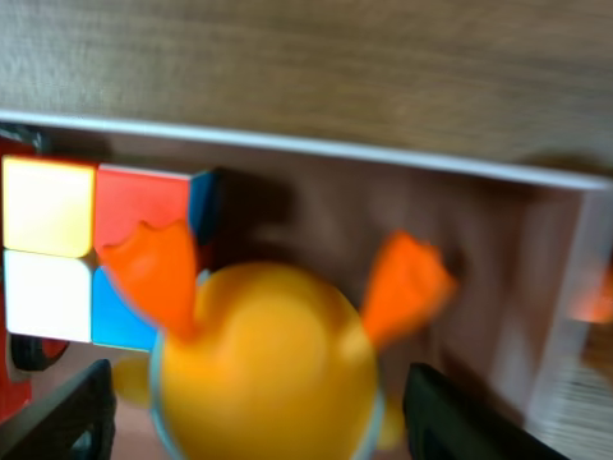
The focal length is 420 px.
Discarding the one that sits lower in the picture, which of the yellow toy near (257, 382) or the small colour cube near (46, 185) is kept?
The small colour cube
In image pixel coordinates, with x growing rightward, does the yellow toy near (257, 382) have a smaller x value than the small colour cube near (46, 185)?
No
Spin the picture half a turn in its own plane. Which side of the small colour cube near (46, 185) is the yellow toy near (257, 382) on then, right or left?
Left
